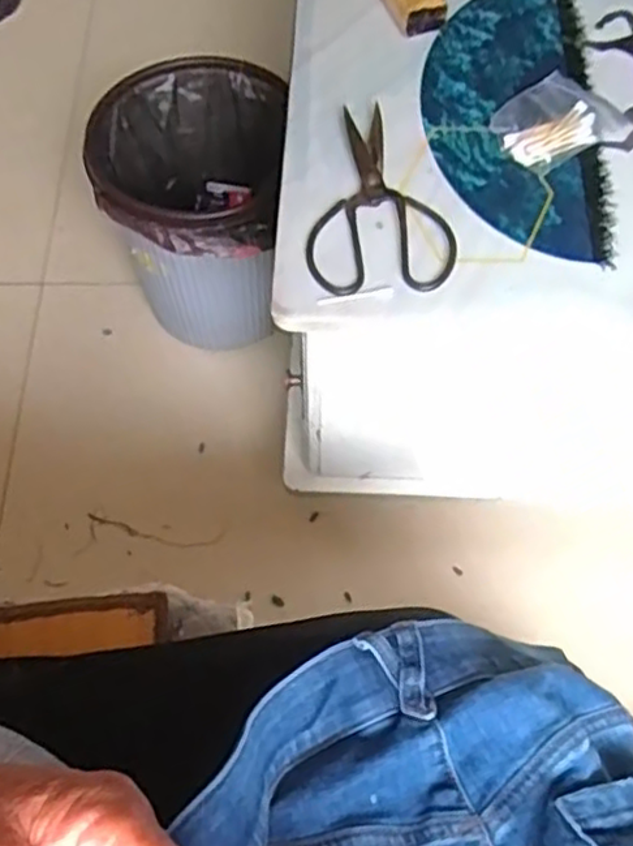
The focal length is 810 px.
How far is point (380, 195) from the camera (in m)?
0.650
